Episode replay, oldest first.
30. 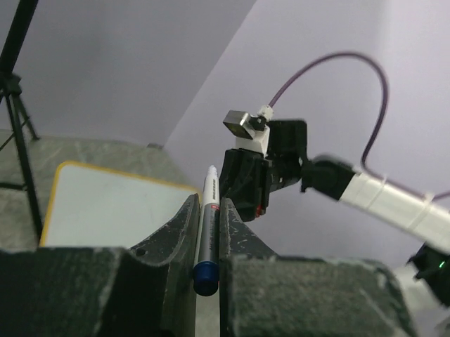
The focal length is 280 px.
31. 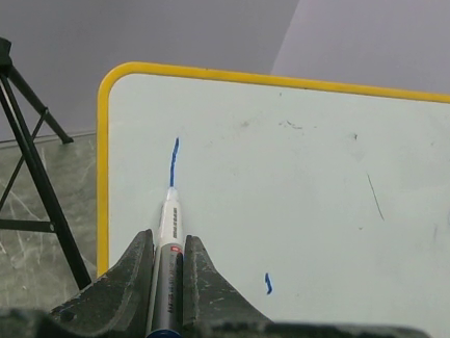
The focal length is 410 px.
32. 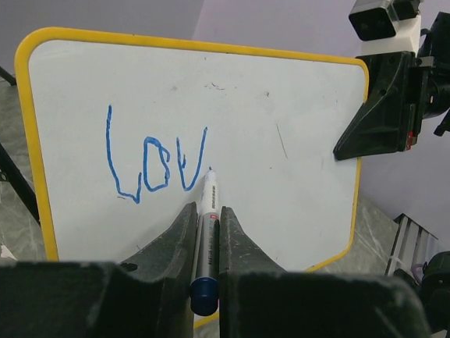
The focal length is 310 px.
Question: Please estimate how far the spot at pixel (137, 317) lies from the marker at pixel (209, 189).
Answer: 127 millimetres

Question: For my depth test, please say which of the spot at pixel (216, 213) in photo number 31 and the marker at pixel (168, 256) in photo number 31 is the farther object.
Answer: The spot at pixel (216, 213) in photo number 31

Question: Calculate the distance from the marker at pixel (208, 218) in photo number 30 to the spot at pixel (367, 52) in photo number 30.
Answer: 831 millimetres

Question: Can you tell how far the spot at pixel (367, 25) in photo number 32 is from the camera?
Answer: 329 millimetres

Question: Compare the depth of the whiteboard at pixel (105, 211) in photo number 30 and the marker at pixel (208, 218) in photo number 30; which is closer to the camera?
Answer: The marker

